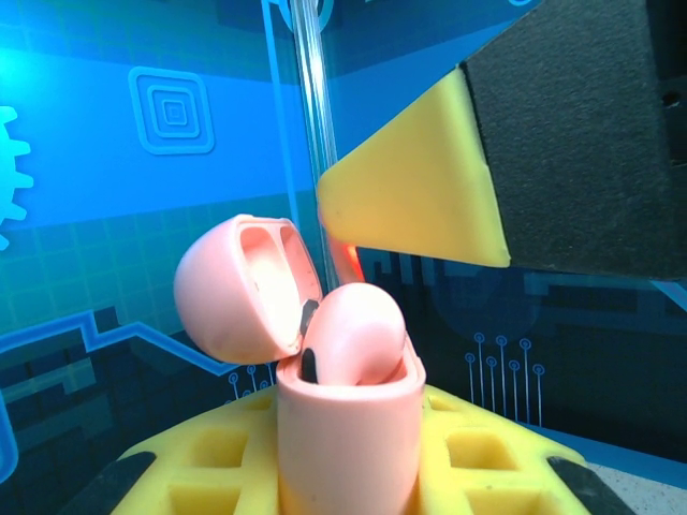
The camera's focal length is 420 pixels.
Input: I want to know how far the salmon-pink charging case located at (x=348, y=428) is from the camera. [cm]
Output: 6.2 cm
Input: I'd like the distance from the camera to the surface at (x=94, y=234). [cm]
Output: 50.8 cm
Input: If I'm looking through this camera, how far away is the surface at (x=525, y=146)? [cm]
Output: 6.9 cm
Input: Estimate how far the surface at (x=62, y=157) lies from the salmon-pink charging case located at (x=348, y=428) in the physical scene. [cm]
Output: 55.2 cm
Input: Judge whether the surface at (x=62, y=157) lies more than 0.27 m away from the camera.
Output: Yes
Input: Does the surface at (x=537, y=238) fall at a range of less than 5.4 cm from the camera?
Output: No
